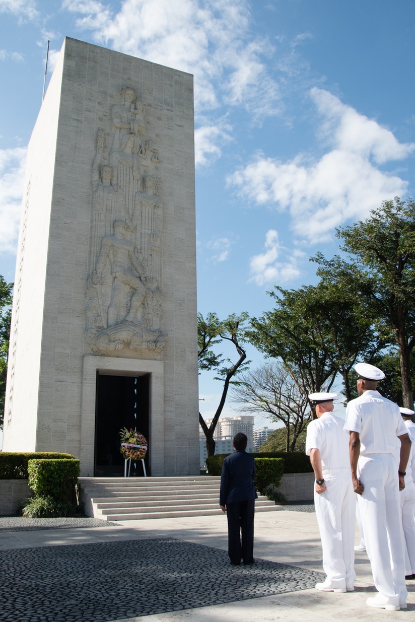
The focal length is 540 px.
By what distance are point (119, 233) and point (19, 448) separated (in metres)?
8.02

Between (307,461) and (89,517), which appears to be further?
(307,461)

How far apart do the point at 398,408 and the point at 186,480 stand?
1120 centimetres

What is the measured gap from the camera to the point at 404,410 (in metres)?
7.73

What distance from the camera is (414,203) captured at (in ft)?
70.1

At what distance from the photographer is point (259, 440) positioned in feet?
215

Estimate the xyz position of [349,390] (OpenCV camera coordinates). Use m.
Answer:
(6.98, 3.92, 26.27)

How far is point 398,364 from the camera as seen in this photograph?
32.7m

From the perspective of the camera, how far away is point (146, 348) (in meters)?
18.1

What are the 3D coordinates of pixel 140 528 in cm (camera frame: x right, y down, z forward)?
(-131, 423, 1043)

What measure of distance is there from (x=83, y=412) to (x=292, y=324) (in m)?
11.4

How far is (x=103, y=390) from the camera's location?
822 inches

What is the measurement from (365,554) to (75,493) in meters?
8.67

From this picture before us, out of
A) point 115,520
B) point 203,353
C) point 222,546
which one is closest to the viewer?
point 222,546

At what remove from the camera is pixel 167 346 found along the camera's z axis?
18705mm

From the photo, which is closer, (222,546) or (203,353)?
(222,546)

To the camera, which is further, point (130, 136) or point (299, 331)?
point (299, 331)

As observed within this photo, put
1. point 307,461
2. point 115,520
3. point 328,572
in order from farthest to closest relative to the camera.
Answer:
point 307,461, point 115,520, point 328,572

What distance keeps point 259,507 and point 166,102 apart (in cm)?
1598

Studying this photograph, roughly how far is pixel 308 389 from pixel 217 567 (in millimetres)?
20409

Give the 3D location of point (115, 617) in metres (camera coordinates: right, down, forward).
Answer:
(-0.73, 2.41, 4.21)

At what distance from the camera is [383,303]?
70.6 feet

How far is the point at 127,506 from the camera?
12882 mm
